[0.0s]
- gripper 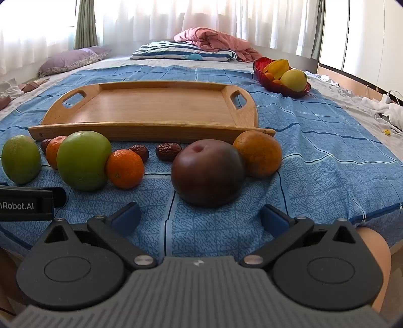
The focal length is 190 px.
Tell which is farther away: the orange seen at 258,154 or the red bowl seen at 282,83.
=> Comparing the red bowl seen at 282,83 and the orange seen at 258,154, the more distant object is the red bowl.
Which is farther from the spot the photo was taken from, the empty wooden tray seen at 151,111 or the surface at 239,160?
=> From the camera's viewpoint, the farther of the empty wooden tray seen at 151,111 and the surface at 239,160 is the empty wooden tray seen at 151,111.
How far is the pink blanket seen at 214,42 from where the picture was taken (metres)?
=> The pink blanket seen at 214,42 appears at a camera distance of 1.050 metres.
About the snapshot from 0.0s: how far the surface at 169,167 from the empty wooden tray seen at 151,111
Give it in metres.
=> The vector from the surface at 169,167 to the empty wooden tray seen at 151,111 has a length of 0.150 metres.
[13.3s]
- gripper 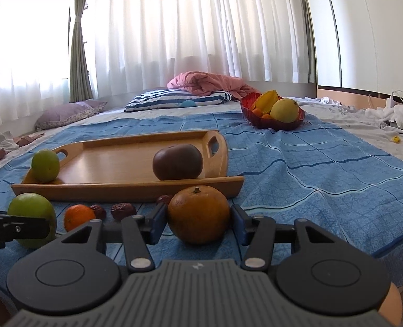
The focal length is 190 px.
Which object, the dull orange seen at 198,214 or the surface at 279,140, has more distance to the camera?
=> Between the dull orange seen at 198,214 and the surface at 279,140, the object deeper in the scene is the surface at 279,140.
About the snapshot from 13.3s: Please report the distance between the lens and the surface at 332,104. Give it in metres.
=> The surface at 332,104 has a depth from the camera of 1.114 metres.
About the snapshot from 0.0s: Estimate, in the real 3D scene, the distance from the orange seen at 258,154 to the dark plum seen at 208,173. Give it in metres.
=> The actual distance between the orange seen at 258,154 and the dark plum seen at 208,173 is close to 0.057 metres.
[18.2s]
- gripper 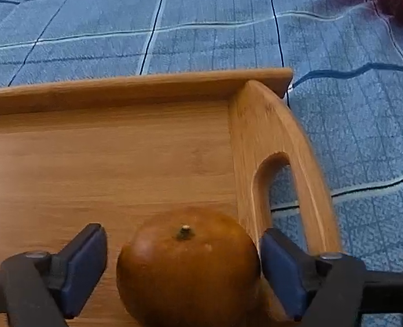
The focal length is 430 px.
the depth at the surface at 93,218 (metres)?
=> By my estimate, the surface at 93,218 is 0.214 metres from the camera.
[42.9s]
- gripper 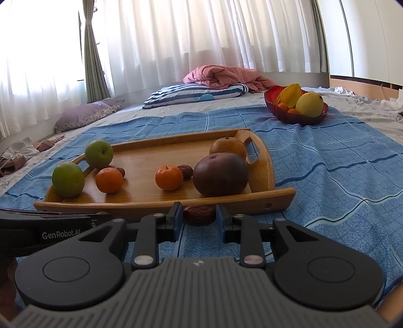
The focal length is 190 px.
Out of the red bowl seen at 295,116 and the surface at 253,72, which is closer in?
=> Between the surface at 253,72 and the red bowl seen at 295,116, the nearer to the camera turns out to be the red bowl seen at 295,116.
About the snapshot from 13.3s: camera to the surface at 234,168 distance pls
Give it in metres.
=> The camera is separated from the surface at 234,168 by 0.298 metres.
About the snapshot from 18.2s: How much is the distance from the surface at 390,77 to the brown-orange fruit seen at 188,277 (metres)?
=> The surface at 390,77 and the brown-orange fruit seen at 188,277 are 0.221 metres apart.
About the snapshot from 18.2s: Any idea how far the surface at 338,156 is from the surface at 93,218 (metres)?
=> The Euclidean distance from the surface at 338,156 to the surface at 93,218 measures 0.137 metres.
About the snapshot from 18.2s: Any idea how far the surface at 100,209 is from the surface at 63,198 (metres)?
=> The distance separating the surface at 100,209 and the surface at 63,198 is roughly 0.023 metres.
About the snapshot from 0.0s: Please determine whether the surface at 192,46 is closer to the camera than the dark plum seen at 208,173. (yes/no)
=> no
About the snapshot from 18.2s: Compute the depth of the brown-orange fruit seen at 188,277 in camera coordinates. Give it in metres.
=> Relative to the camera, the brown-orange fruit seen at 188,277 sits at a depth of 0.141 metres.
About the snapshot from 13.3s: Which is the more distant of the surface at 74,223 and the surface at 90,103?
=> Between the surface at 74,223 and the surface at 90,103, the greater distance from the camera belongs to the surface at 90,103.
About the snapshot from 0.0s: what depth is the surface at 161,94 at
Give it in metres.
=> The surface at 161,94 has a depth from the camera of 0.383 metres.
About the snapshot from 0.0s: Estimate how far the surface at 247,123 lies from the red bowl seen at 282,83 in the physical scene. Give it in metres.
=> The direct distance between the red bowl seen at 282,83 and the surface at 247,123 works out to 0.375 metres.
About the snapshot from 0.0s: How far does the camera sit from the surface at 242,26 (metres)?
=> The estimated depth of the surface at 242,26 from the camera is 1.358 metres.
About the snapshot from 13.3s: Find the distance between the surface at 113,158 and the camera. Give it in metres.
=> The photo places the surface at 113,158 at a depth of 0.362 metres.
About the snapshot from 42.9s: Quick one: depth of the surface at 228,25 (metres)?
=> The surface at 228,25 sits 1.388 metres from the camera.
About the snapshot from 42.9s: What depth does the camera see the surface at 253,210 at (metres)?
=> The depth of the surface at 253,210 is 0.187 metres.
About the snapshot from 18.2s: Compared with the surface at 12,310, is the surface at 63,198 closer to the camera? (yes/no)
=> no
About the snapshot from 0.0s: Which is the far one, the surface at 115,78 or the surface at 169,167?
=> Comparing the surface at 169,167 and the surface at 115,78, the more distant object is the surface at 115,78.
